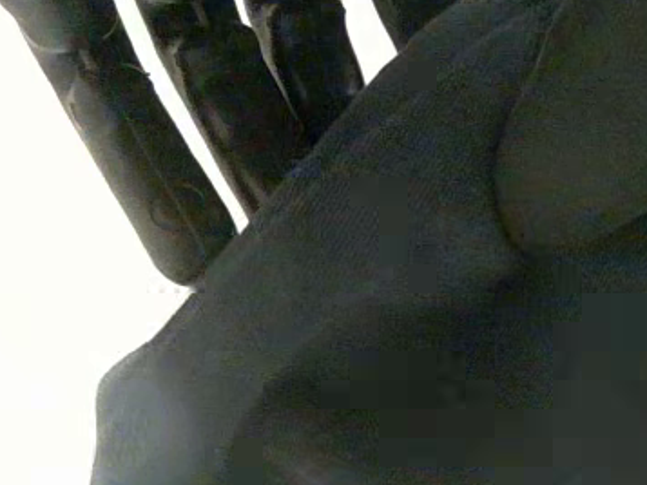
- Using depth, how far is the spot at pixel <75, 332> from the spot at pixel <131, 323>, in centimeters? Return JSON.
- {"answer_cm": 5.2}
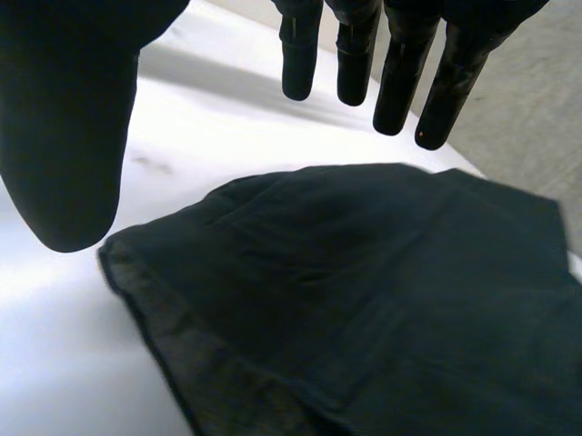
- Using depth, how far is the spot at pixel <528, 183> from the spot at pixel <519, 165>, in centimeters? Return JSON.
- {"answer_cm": 3.6}
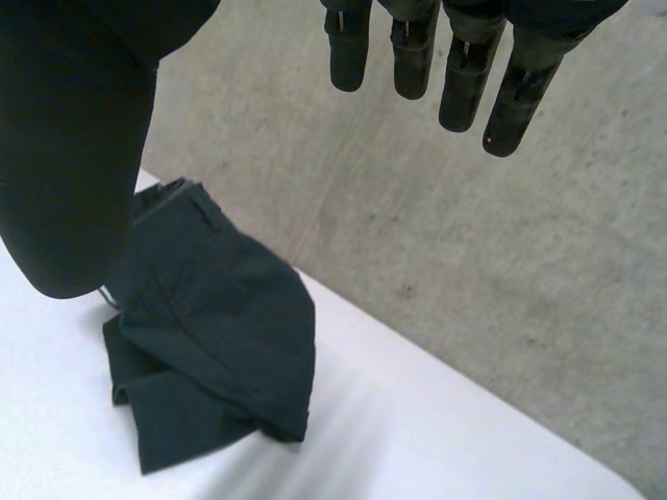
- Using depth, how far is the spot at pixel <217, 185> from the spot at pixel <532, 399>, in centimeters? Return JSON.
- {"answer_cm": 66.8}
